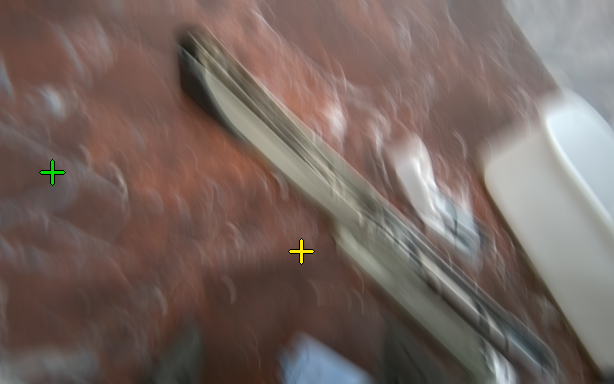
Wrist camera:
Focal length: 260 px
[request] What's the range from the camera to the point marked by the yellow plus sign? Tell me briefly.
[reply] 0.152 metres from the camera.
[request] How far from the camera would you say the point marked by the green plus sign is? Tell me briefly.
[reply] Estimated at 0.109 metres.
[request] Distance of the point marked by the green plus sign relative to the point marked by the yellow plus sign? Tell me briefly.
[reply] approx 0.128 metres
